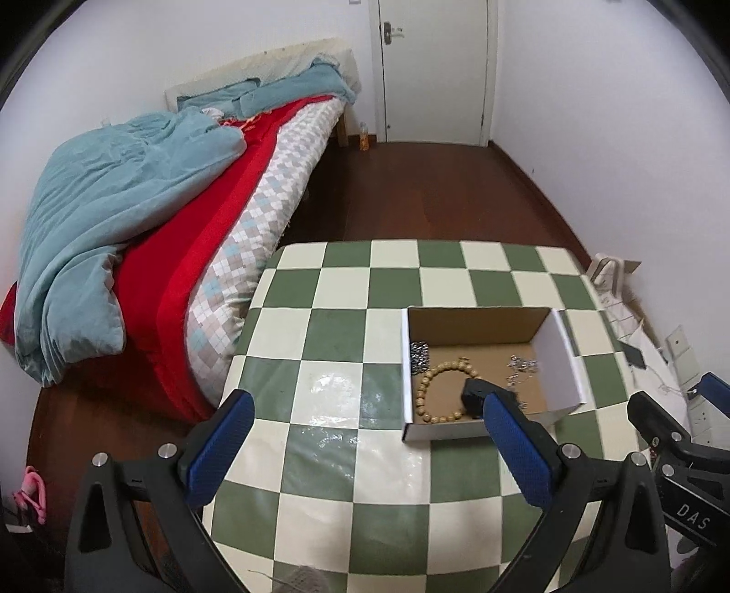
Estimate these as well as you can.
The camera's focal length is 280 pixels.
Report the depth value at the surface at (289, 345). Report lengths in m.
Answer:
0.336 meters.
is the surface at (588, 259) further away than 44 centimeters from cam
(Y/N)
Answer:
Y.
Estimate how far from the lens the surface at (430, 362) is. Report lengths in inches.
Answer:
12.2 inches.
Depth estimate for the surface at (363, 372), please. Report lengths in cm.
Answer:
31.0 centimeters.
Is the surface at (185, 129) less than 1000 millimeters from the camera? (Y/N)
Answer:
Y.
